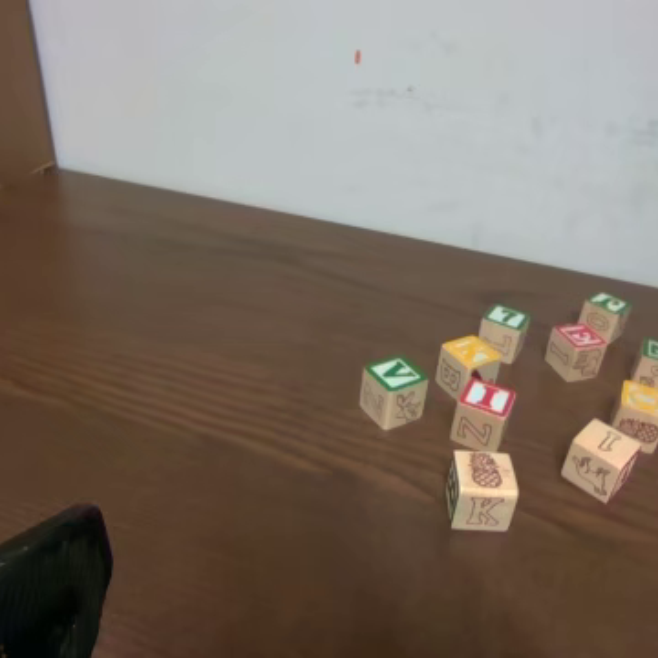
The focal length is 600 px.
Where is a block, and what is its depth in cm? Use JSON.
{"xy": [483, 477], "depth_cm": 30.0}
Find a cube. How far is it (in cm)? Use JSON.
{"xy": [604, 450], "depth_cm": 32.9}
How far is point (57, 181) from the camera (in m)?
0.65
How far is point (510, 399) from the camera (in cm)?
35.8
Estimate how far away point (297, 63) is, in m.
0.57
